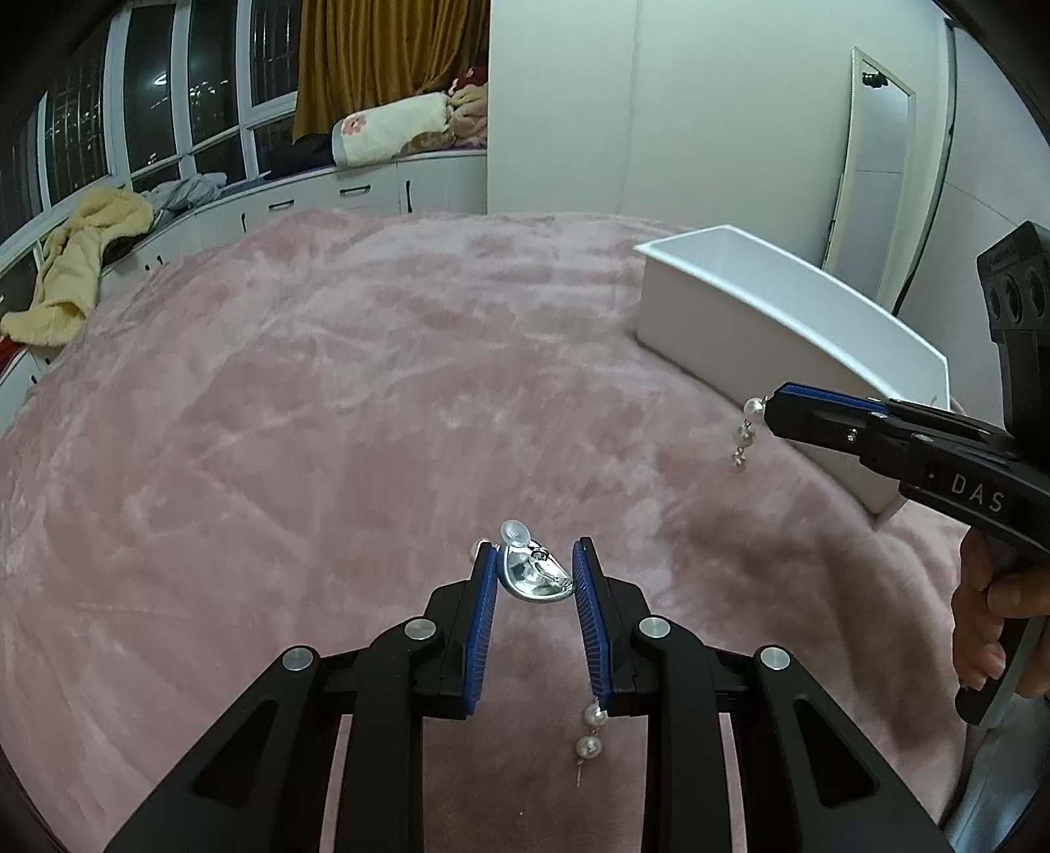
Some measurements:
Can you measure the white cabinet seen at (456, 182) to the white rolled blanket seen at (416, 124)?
11.1 inches
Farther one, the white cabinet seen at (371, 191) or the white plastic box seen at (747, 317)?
the white cabinet
